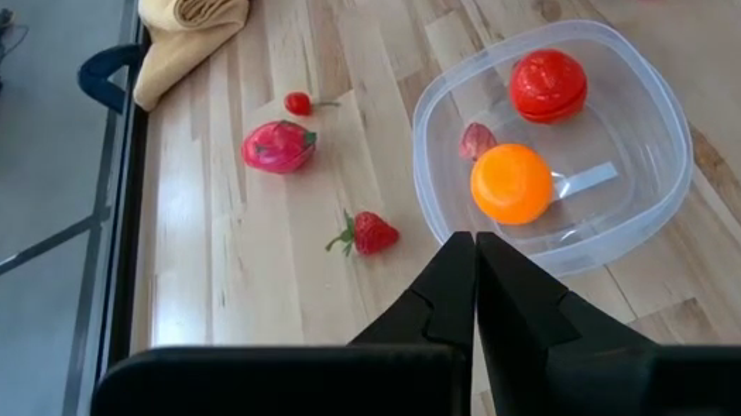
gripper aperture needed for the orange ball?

56 mm

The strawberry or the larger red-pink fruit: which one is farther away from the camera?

The larger red-pink fruit

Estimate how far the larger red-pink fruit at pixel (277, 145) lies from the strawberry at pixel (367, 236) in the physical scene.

124 mm

